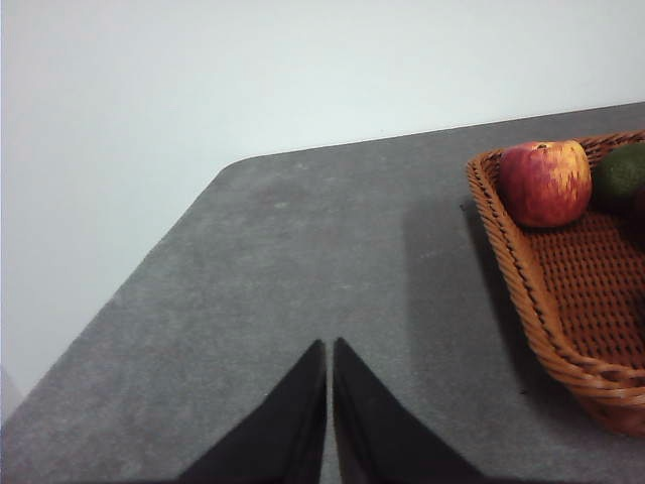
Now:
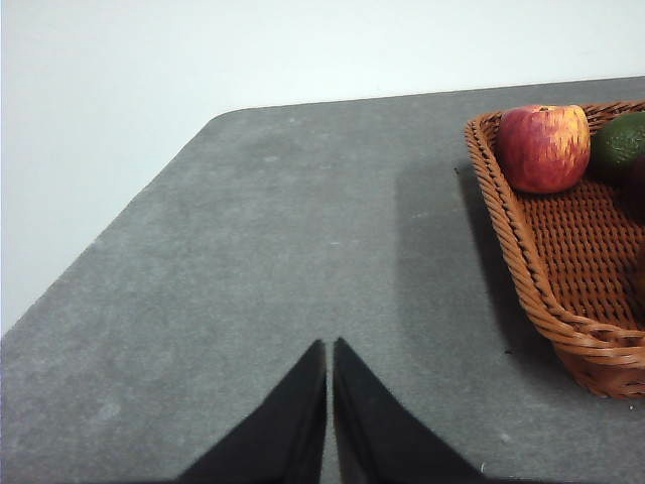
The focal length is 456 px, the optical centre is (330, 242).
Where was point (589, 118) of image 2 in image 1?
[587, 151]
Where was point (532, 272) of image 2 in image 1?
[539, 313]
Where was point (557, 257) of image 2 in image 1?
[567, 292]
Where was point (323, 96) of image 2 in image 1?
[328, 140]
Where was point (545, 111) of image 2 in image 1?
[543, 148]
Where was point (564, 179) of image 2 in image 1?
[568, 213]
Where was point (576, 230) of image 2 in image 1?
[584, 263]
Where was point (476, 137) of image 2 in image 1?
[477, 177]
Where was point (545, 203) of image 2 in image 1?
[552, 237]
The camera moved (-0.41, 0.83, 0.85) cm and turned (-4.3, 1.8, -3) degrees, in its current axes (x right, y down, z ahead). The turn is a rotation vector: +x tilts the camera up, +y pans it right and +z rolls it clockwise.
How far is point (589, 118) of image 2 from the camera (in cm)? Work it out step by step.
Match in image 1: (587, 151)
Lens distortion: small
With the camera's turn undone = (587, 151) rotated by (4.3, -1.8, 3) degrees = (578, 130)
Shift in y = 130 - 118 = 12 px
Pixels from centre = 130 - 242 = -112 px
Depth = (focal length · move down - pixels from centre · move ahead) / shift = (456 · 0.83 - (-112) · 0.85) / 12 = (378.48 - (-95.2)) / 12 = 473.68 / 12 = 39.5 cm
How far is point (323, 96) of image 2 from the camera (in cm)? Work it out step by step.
Match in image 1: (328, 140)
Lens distortion: small
With the camera's turn undone = (328, 140) rotated by (4.3, -1.8, 3) degrees = (320, 103)
Shift in y = 103 - 96 = 7 px, too small to triangulate
Estimated depth ≈ 70.2 cm
